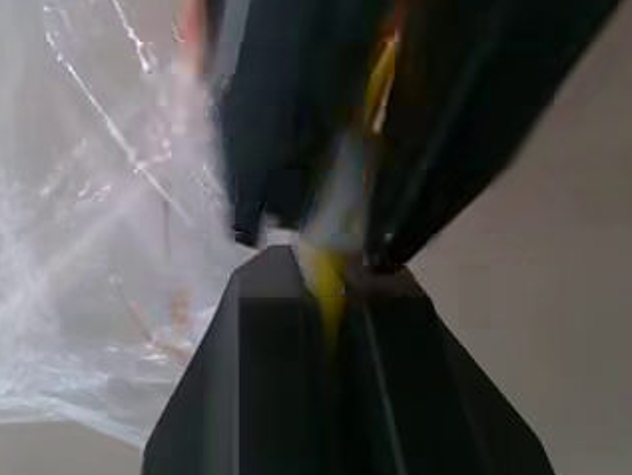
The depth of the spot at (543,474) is 2.6 in.
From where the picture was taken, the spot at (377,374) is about 2.7 in away.
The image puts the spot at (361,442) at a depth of 2.7 in.
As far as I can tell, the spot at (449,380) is 2.7 in from the camera.
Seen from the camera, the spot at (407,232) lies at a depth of 3.0 in.
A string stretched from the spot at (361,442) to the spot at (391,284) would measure 0.7 in.
